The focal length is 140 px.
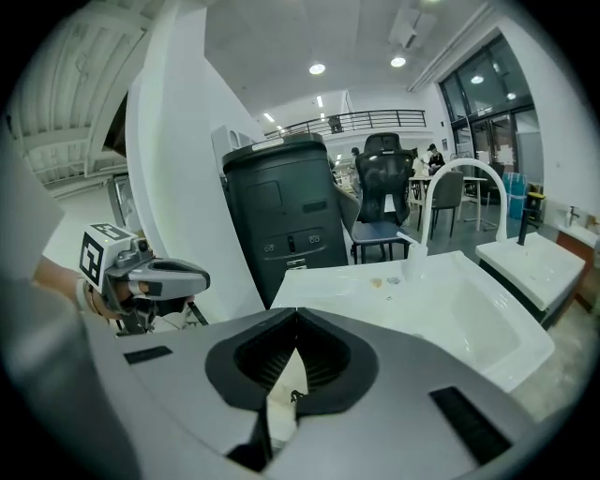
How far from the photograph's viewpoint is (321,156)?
59.8 centimetres

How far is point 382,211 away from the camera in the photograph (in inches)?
45.33

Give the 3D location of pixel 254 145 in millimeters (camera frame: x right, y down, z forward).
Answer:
(-182, -374, 497)

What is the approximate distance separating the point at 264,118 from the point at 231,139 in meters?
4.231

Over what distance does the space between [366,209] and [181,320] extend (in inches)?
61.96

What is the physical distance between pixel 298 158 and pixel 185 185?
0.459 metres

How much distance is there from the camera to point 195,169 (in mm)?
421

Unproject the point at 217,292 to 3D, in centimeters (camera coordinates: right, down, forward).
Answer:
(-31.9, 21.0, 48.1)

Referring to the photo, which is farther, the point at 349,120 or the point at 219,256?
the point at 349,120

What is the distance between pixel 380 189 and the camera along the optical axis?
43.06 inches

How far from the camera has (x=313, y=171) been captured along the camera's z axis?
0.600 metres

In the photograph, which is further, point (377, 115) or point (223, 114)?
point (377, 115)

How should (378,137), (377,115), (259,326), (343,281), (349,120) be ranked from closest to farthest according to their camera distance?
(259,326), (343,281), (378,137), (377,115), (349,120)

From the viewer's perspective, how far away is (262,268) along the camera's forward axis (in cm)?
74.9

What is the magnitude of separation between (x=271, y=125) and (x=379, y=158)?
18.075 feet

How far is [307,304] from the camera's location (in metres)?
0.399

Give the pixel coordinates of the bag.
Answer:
(281, 398)

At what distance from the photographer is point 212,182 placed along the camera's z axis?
1.666 feet
